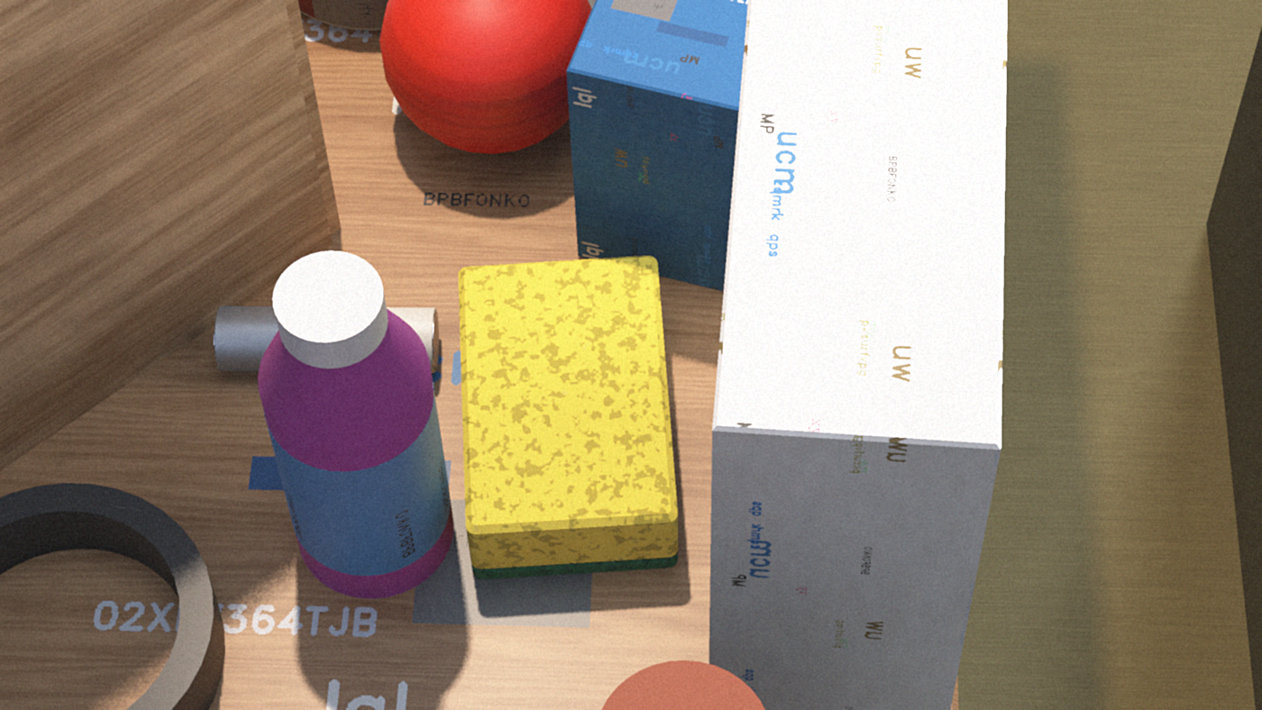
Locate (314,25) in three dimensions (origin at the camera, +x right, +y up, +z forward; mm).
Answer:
(-113, 117, 933)

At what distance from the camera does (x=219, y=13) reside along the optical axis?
0.76 metres

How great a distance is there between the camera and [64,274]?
2.593 ft

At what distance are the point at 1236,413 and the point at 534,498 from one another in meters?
1.00

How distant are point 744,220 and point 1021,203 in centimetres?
134.7

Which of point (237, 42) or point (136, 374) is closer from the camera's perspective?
point (237, 42)

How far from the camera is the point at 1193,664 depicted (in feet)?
5.37

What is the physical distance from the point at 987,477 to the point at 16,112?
34.7 cm

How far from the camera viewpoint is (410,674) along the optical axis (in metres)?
0.79

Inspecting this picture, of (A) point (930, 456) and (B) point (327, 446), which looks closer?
(A) point (930, 456)

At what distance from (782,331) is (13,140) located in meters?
0.32

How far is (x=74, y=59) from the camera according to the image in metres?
0.73

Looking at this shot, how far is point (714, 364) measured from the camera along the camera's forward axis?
0.85 meters

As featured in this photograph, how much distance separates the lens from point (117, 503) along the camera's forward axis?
800mm

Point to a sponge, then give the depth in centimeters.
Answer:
(566, 418), 80.4 centimeters

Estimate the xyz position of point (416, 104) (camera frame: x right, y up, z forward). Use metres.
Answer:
(-0.070, 0.083, 0.865)

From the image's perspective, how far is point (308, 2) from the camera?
92.2 centimetres

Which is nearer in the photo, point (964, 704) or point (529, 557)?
point (529, 557)
